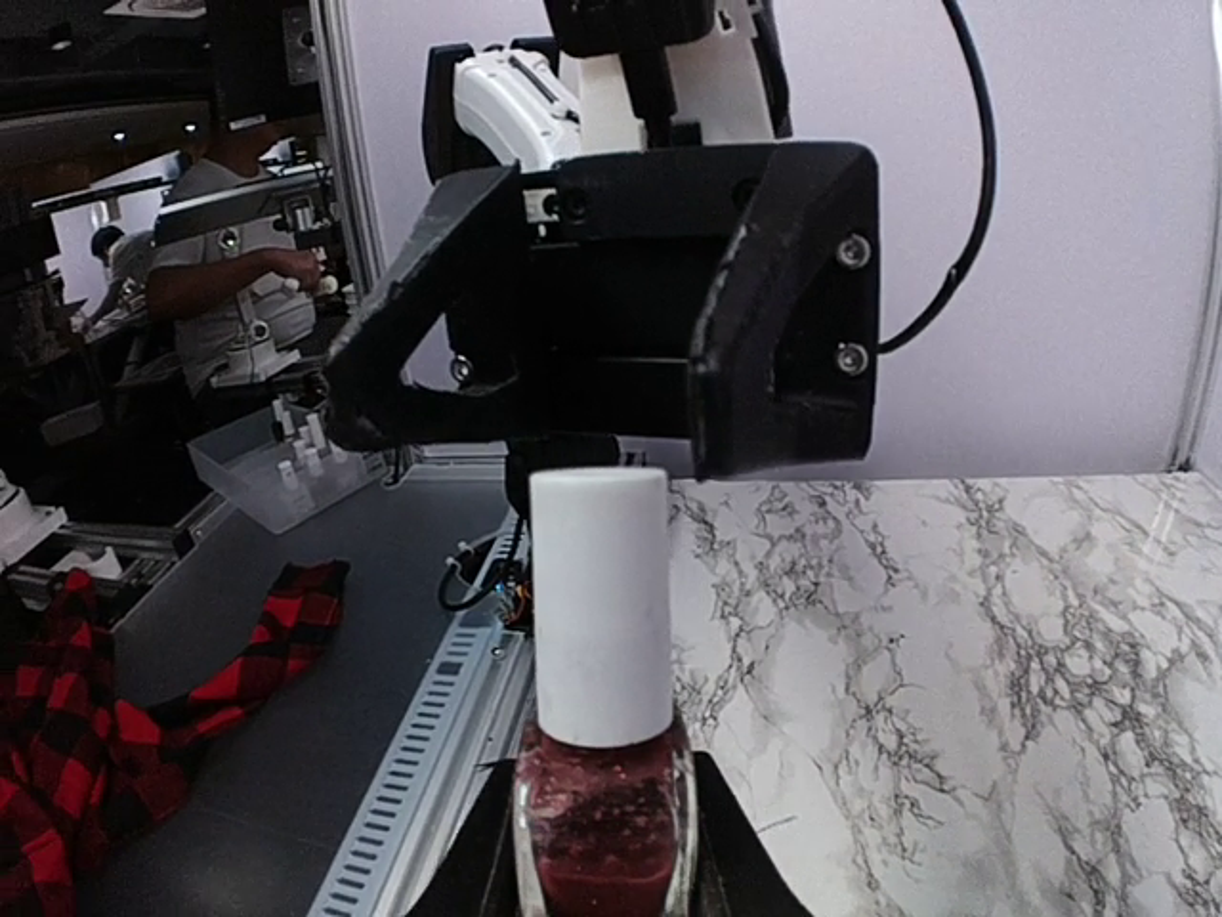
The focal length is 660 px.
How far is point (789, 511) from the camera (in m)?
0.631
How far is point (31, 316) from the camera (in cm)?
212.9
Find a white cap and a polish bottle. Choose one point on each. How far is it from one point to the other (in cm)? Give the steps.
White cap: at (600, 543), depth ≈ 6.7 cm
Polish bottle: at (604, 784), depth ≈ 6.5 cm
Offset across the image ≈ 2.7 cm
Depth offset = 6.7 − 6.5 = 0.2 cm
Straight-line distance = √(offset across the image² + depth offset²) = √(2.7² + 0.2²) = 2.7 cm
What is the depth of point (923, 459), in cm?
72.1
